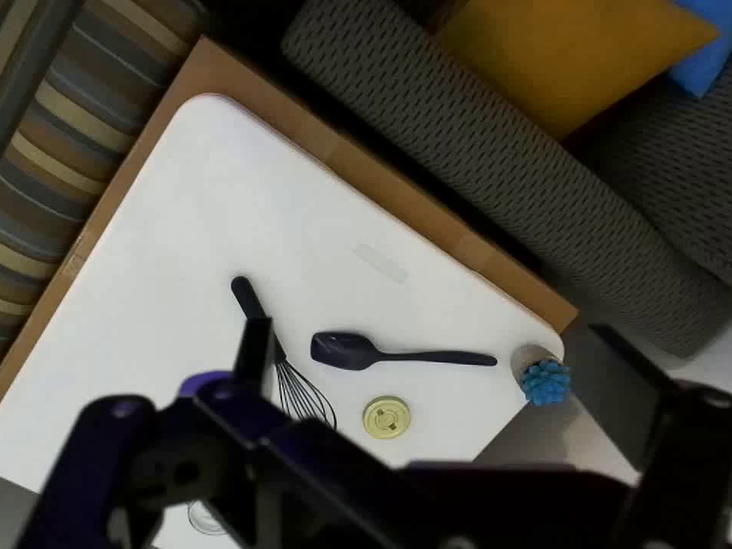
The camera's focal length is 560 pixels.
distance from camera to the grey sofa seen at (524, 167)	757 mm
pixel (388, 231) camera distance	695 mm
depth of the whisk seen at (247, 296)	686 mm
pixel (358, 248)/pixel (584, 420) closer to camera	pixel (358, 248)
range to pixel (89, 62)	635 mm
